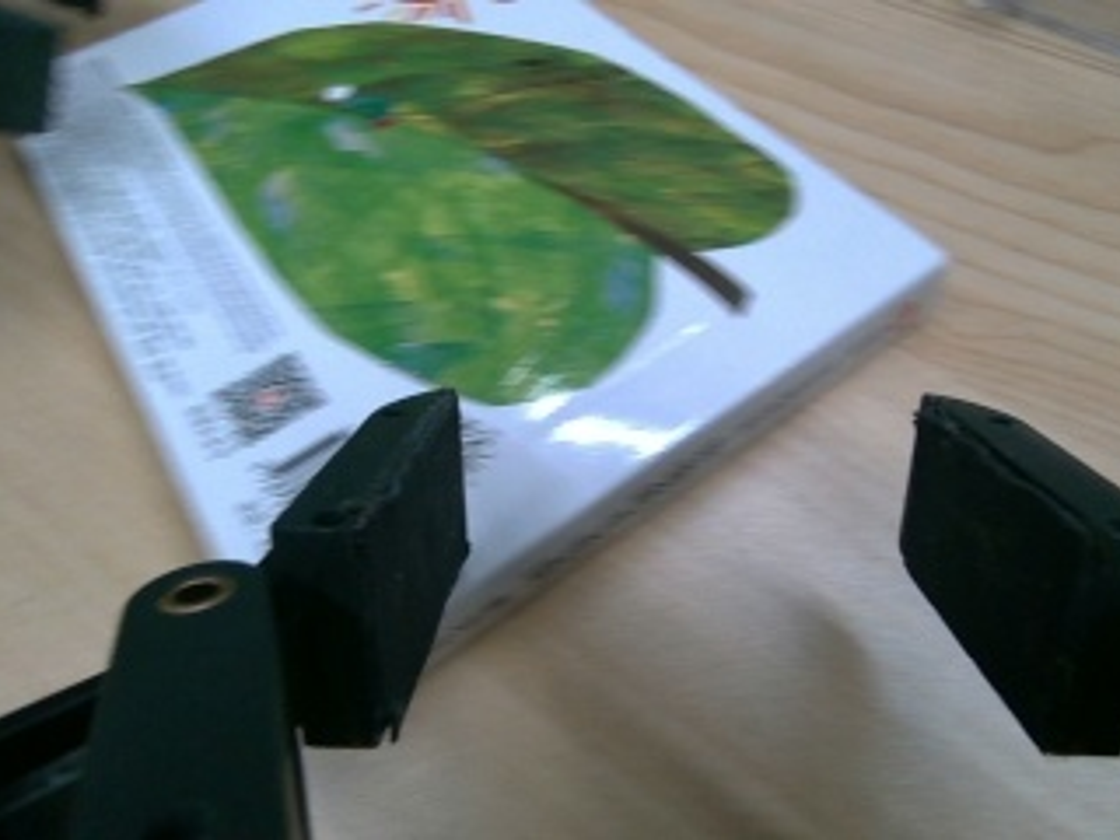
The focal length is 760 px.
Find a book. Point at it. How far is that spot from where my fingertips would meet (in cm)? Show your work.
Where the fingertips would meet: at (682, 464), depth ≈ 11.2 cm
Book: at (393, 201), depth ≈ 15.1 cm
Ahead = object depth - fingertip depth = 15.1 - 11.2 = 3.9 cm
Right of the fingertips ≈ -5.4 cm
Down from the fingertips ≈ -5.0 cm
Distance = sqrt(ahead^2 + right^2 + down^2) = sqrt(3.9^2 + (-5.4)^2 + (-5.0)^2) = 8.3 cm
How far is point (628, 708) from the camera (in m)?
0.113
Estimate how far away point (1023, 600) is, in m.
0.074
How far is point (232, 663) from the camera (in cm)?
5.6
